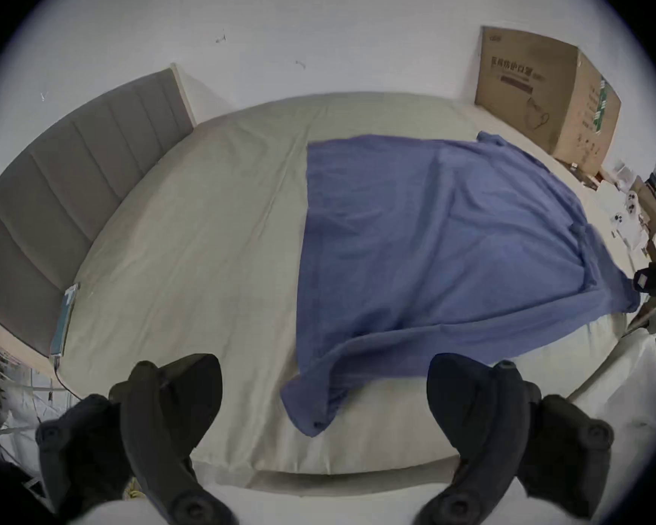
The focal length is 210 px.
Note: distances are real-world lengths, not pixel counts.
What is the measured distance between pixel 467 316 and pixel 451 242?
93 millimetres

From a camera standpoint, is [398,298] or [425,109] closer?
[398,298]

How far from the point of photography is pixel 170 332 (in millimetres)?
190

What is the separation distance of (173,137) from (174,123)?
0.08 m

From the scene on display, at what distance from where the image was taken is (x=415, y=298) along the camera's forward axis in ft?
0.62

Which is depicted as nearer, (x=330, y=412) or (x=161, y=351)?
(x=330, y=412)

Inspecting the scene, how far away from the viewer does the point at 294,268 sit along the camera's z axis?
22.7 cm

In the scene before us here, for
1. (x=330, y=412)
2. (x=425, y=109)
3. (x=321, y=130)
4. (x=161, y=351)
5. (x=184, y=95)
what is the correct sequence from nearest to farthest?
(x=330, y=412) < (x=161, y=351) < (x=321, y=130) < (x=425, y=109) < (x=184, y=95)

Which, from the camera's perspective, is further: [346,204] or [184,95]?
[184,95]

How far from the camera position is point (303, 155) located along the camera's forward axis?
38.0 cm

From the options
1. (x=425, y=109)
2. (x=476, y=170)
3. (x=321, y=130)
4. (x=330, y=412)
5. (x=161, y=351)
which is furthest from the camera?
(x=425, y=109)

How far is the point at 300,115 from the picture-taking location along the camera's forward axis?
22.58 inches

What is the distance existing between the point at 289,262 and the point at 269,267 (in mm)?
23

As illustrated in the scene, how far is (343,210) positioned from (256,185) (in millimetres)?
164

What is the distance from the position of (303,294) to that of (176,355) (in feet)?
0.50

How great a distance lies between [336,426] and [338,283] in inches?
5.17

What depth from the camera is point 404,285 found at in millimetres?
201

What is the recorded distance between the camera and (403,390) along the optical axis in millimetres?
151

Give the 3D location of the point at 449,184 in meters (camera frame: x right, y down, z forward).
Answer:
(0.194, -0.124, 0.293)

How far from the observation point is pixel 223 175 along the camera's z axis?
37.3 centimetres

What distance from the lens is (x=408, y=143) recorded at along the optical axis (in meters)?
0.39

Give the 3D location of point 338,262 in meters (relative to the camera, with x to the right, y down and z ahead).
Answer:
(0.012, 0.000, 0.225)

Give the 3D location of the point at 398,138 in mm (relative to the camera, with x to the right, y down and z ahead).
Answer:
(152, -263, 391)
